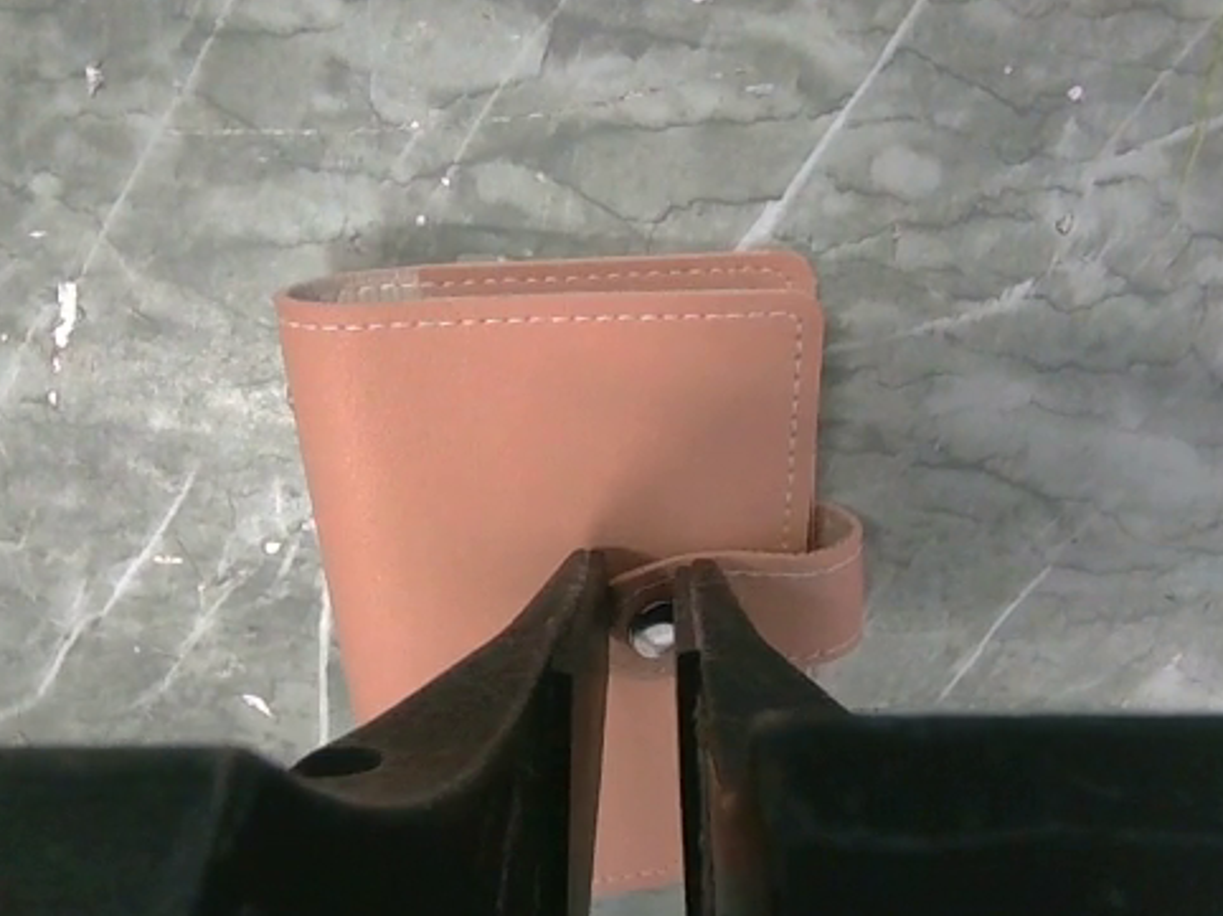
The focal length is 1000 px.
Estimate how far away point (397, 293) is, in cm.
14.1
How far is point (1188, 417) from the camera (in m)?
0.160
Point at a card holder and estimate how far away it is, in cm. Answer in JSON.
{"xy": [503, 414], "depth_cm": 13.9}
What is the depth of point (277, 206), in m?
0.143
